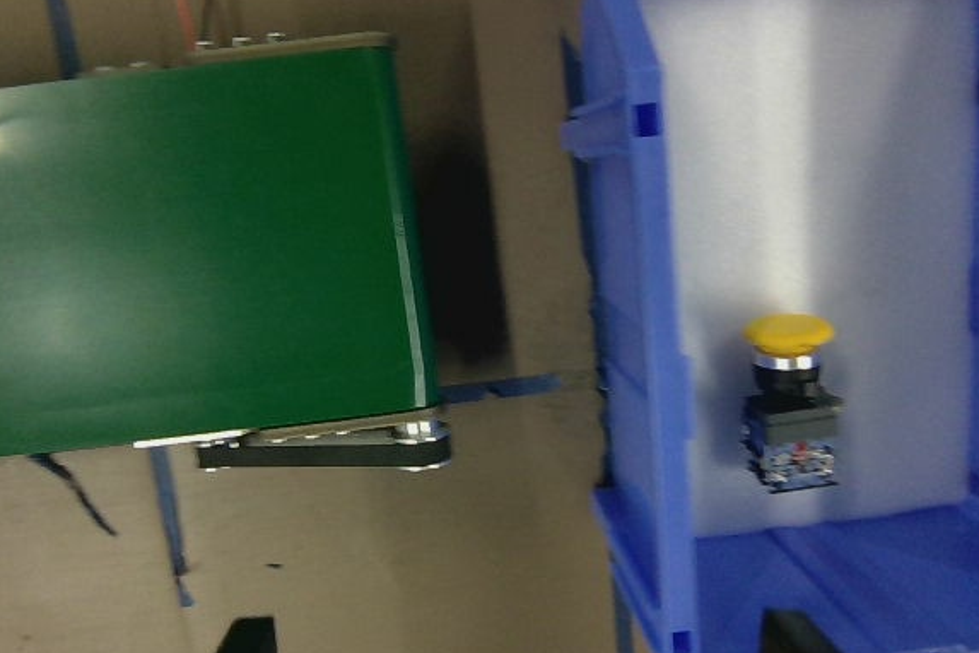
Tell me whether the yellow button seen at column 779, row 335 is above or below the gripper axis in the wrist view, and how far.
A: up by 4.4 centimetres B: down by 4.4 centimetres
A
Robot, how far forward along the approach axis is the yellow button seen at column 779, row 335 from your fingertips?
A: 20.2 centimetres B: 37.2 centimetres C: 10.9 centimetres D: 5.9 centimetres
A
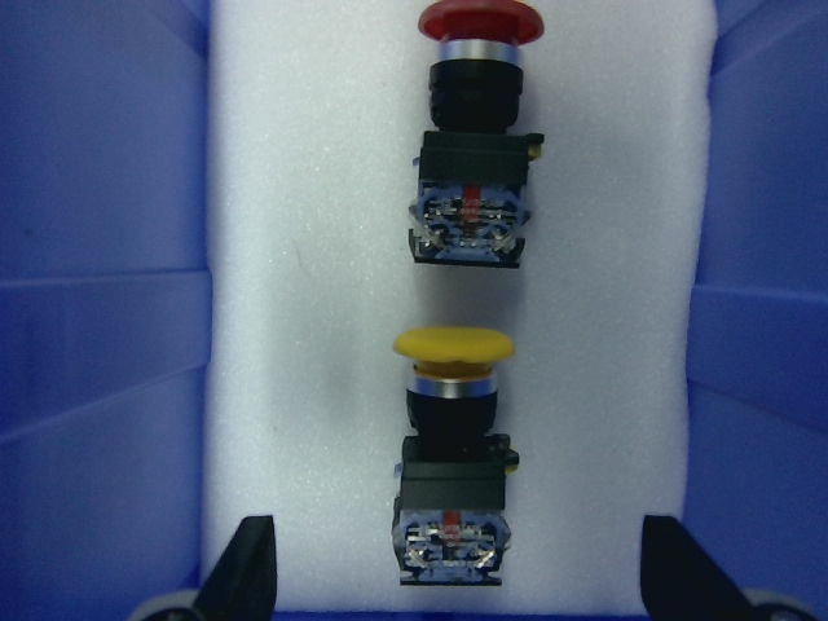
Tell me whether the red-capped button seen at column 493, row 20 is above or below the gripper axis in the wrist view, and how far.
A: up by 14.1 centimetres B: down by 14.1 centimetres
A
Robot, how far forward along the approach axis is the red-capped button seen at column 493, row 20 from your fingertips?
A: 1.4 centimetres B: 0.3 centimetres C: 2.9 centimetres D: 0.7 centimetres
C
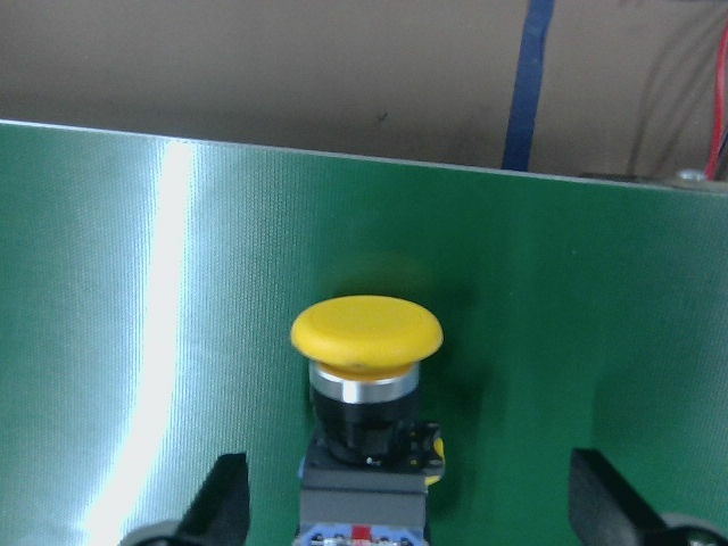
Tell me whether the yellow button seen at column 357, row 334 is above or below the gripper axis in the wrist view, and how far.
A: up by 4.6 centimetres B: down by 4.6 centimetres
A
